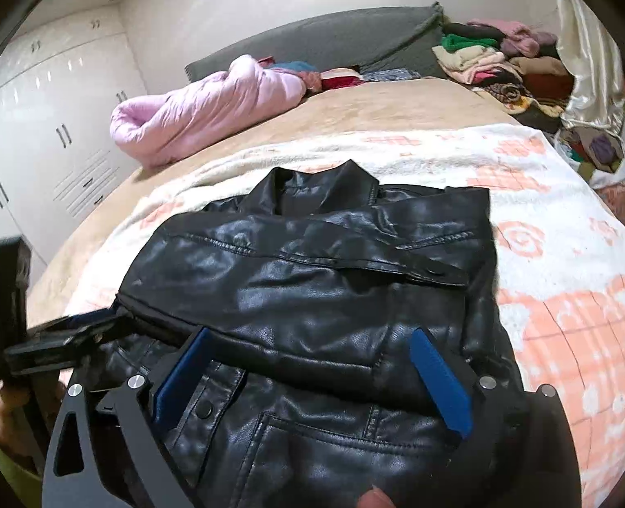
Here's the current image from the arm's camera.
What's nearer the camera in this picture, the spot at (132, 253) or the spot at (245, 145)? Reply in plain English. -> The nearer to the camera, of the spot at (132, 253) and the spot at (245, 145), is the spot at (132, 253).
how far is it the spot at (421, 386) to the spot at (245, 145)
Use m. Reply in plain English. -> The spot at (421, 386) and the spot at (245, 145) are 0.773 m apart.
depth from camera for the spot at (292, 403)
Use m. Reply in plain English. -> Relative to the camera, the spot at (292, 403) sits at a depth of 0.153 m.
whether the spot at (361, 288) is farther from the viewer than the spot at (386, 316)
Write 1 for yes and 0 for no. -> 1
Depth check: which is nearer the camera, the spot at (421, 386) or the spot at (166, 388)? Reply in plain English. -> Comparing how far the spot at (421, 386) and the spot at (166, 388) are from the camera, the nearer is the spot at (166, 388).
